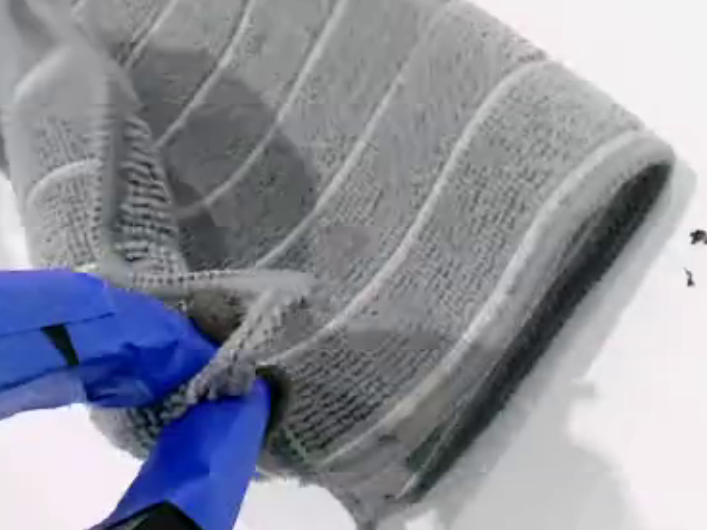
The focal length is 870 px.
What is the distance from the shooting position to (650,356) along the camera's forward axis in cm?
19.0

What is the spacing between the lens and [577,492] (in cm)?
19.7

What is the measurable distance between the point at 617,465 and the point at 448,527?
1.76 inches

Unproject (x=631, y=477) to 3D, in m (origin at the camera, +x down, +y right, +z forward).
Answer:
(0.046, 0.060, 0.191)

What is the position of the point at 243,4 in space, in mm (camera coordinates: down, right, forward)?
(-63, -27, 212)

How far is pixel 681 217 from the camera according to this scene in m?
0.187

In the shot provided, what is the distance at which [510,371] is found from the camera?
0.660 feet

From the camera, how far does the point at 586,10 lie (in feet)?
0.643

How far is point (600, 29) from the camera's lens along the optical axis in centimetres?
19.4

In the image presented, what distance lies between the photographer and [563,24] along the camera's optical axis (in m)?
0.198

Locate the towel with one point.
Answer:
[337,154]

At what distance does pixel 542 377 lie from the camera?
0.664 ft
